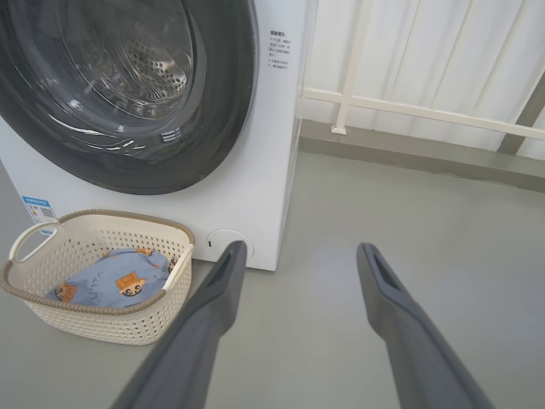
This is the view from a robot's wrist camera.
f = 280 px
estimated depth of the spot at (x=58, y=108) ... 47 centimetres
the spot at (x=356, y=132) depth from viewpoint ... 132 centimetres
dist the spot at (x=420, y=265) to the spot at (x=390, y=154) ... 64 centimetres
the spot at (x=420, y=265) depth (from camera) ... 71 centimetres
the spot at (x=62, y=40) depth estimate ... 48 centimetres
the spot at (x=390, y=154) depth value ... 121 centimetres
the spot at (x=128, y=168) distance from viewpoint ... 49 centimetres
